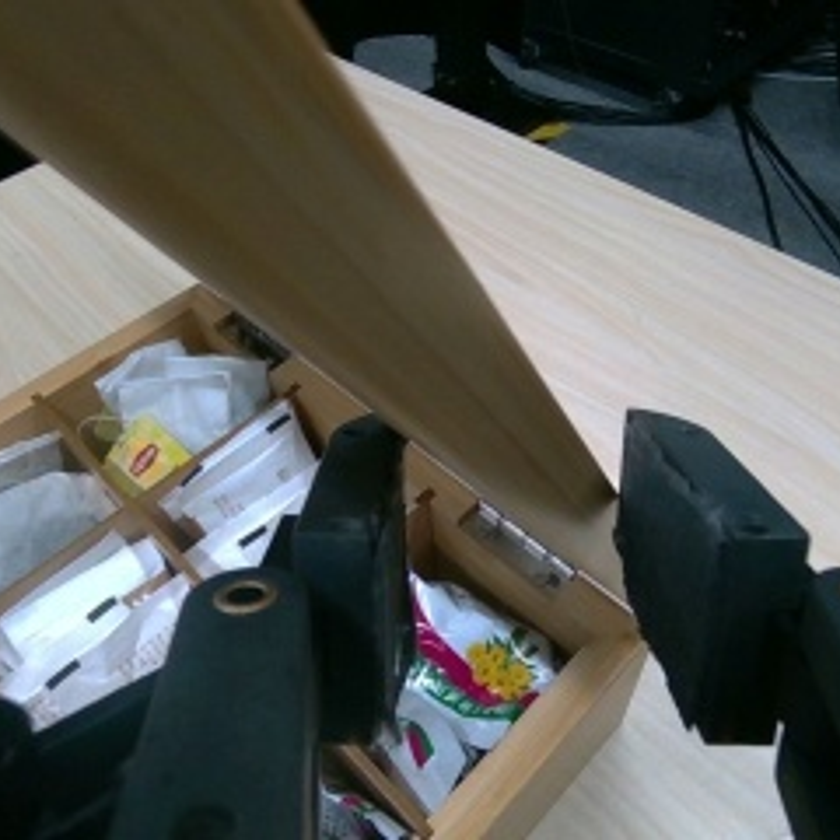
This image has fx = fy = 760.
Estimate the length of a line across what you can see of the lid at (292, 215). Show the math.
Physical span ≈ 1.6 cm
Edge pixels: (229, 299), (367, 119)
Apparent span = sqrt((367 - 229)^2 + (299 - 119)^2) = 227 px
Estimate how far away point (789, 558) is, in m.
0.071
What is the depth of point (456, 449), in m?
0.081
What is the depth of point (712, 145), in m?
1.626
